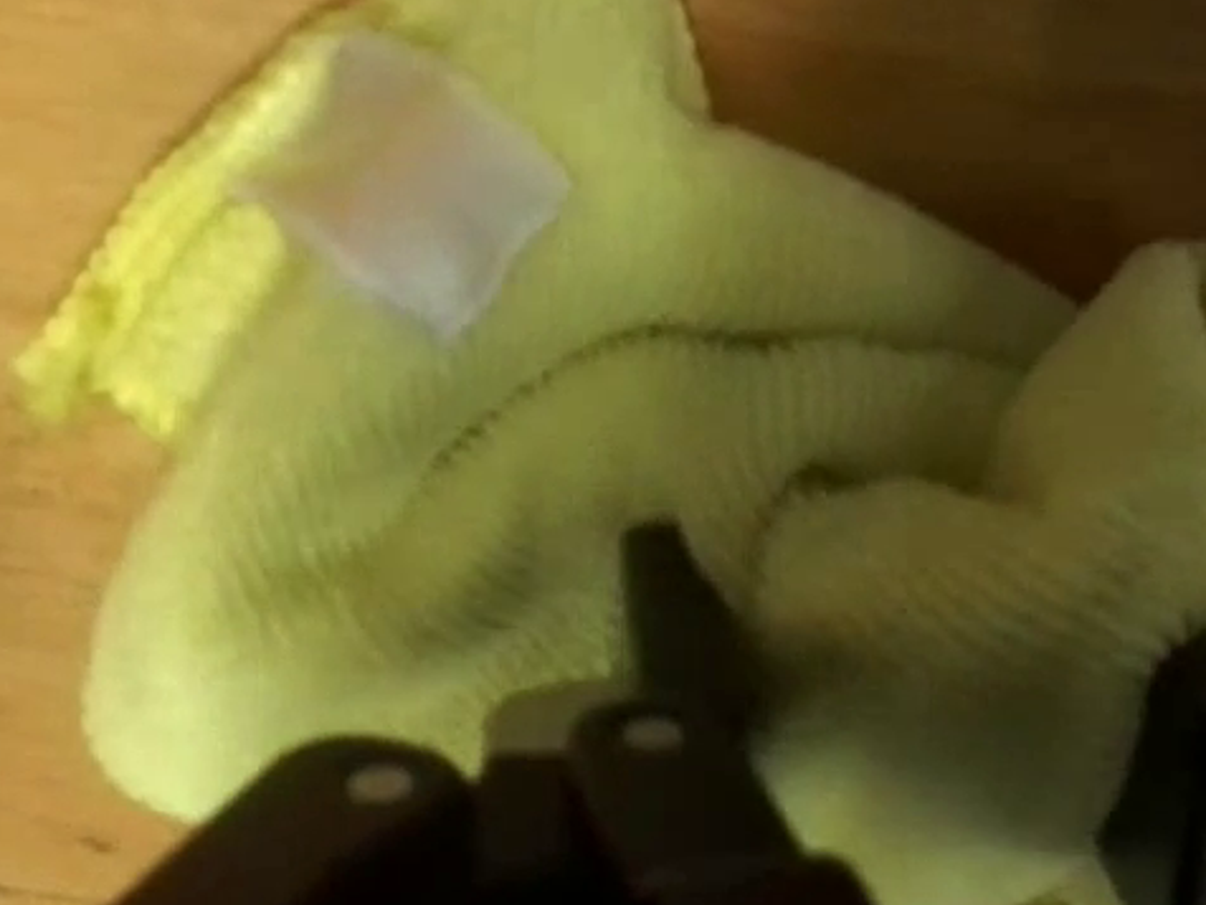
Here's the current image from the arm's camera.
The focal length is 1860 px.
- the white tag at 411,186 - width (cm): 2
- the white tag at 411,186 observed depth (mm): 161
